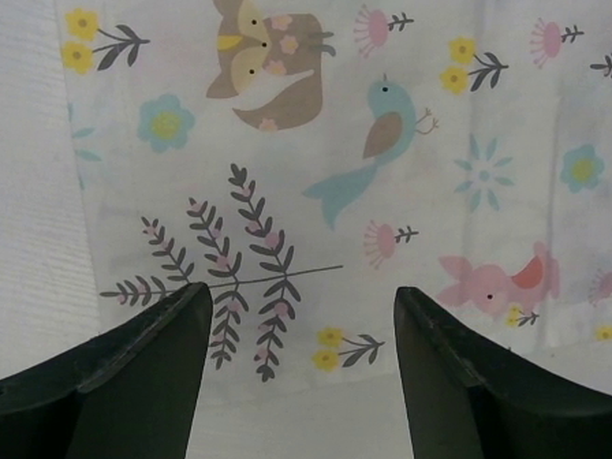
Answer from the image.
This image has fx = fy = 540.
> the depth at point column 38, row 283?
The photo places point column 38, row 283 at a depth of 25.5cm.
> Next, the distance between point column 497, row 25 and point column 540, row 63.
The real-world distance between point column 497, row 25 and point column 540, row 63 is approximately 3.1cm.
> What is the true 3D distance from point column 339, row 38 to point column 209, row 441?
A string stretched from point column 339, row 38 to point column 209, row 441 would measure 21.7cm.
> Determine the distance from point column 283, row 295 to point column 38, row 283.
The distance from point column 283, row 295 to point column 38, row 283 is 11.7cm.
> Could you estimate how far point column 540, row 63 is from the camera?
Point column 540, row 63 appears at a camera distance of 27.7cm.
> From this vantage point, how far off is point column 339, row 38?
Relative to the camera, point column 339, row 38 sits at a depth of 25.9cm.
> From where this photo was taken, how far away is point column 497, row 25?
Relative to the camera, point column 497, row 25 sits at a depth of 27.1cm.
> What is the depth value of point column 362, row 153?
The distance between the lens and point column 362, row 153 is 26.9cm.
